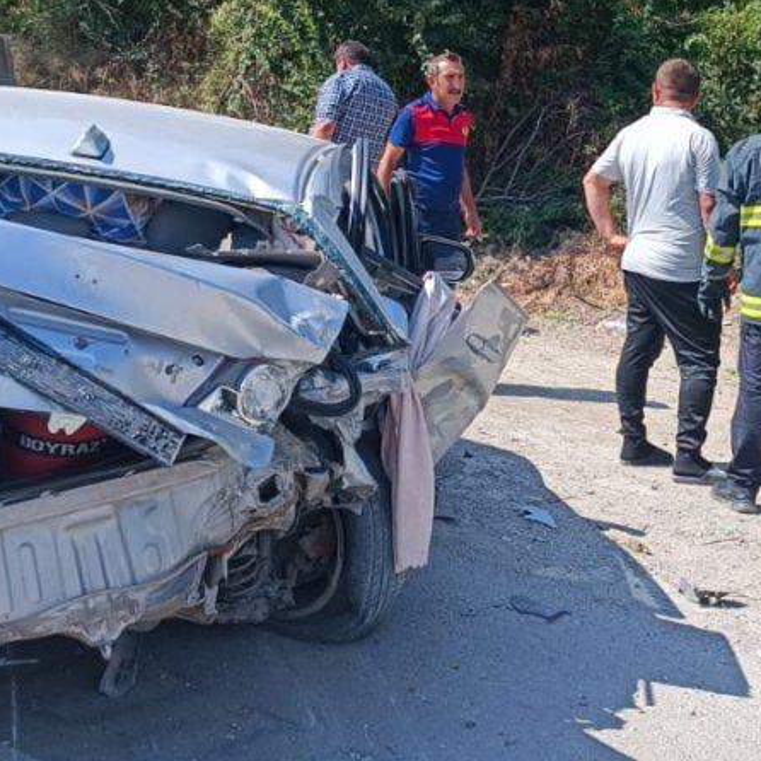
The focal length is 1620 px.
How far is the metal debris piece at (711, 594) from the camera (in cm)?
562.1
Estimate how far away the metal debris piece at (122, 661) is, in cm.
439.8
